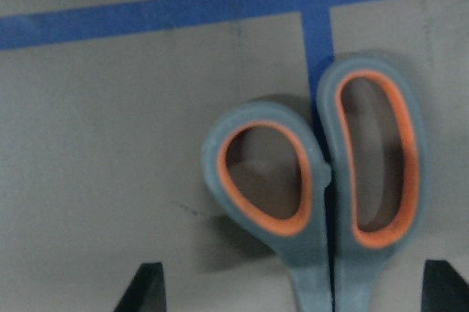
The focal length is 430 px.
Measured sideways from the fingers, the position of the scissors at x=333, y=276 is 1.6cm to the right.
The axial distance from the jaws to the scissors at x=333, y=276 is 0.7cm.
